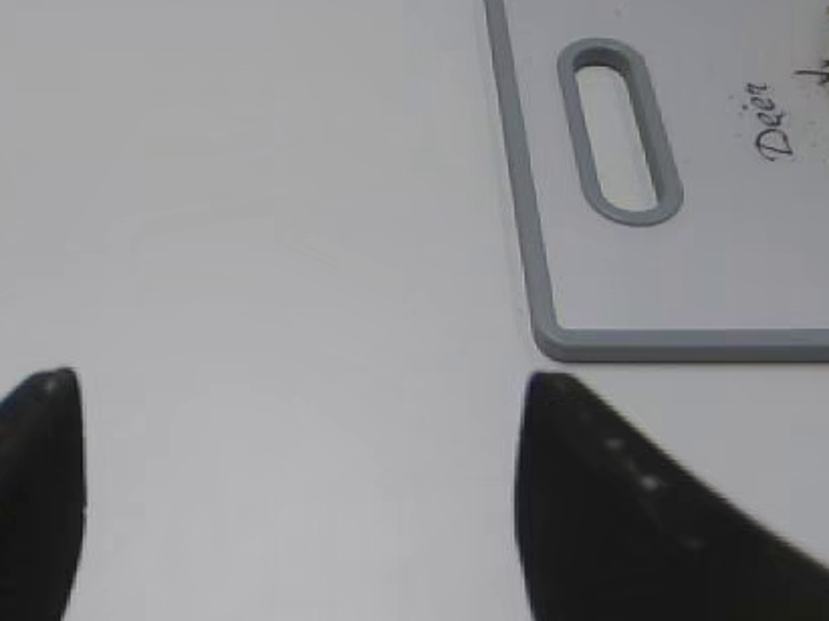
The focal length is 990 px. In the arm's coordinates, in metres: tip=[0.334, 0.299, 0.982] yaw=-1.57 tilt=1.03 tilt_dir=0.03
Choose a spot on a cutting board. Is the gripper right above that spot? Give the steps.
Cutting board: at (769, 240)
Going straight down, the gripper lands: below the picture
Offset right in the picture: about 0.180 m
Offset up in the picture: about 0.179 m
Picture right, in the arm's axes = (cos(yaw), sin(yaw)) = (cos(-1.57), sin(-1.57)) = (0.001, -1.000)
Picture up, in the arm's axes = (-sin(yaw), cos(yaw)) = (1.000, 0.001)
Move = offset right * picture right + offset up * picture up = 0.180 * (0.001, -1.000) + 0.179 * (1.000, 0.001) = (0.179, -0.180) m
New position = tip + move = (0.334, 0.299) + (0.179, -0.180) = (0.513, 0.119) m
Length of the move = sqrt(0.179^2 + (-0.180)^2) = 0.254 m
Lined up (within 0.02 m)? 0.254 >= 0.02, so no
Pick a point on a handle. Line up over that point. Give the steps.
Handle: at (594, 51)
Going straight down, the gripper lands: below the picture
Offset right in the picture: about 0.134 m
Offset up in the picture: about 0.293 m
Picture right, in the arm's axes = (cos(yaw), sin(yaw)) = (cos(-1.57), sin(-1.57)) = (0.001, -1.000)
Picture up, in the arm's axes = (-sin(yaw), cos(yaw)) = (1.000, 0.001)
Move = offset right * picture right + offset up * picture up = 0.134 * (0.001, -1.000) + 0.293 * (1.000, 0.001) = (0.293, -0.134) m
New position = tip + move = (0.334, 0.299) + (0.293, -0.134) = (0.627, 0.165) m
Length of the move = sqrt(0.293^2 + (-0.134)^2) = 0.322 m
Lined up to begin with (within 0.02 m)? 0.322 >= 0.02, so no
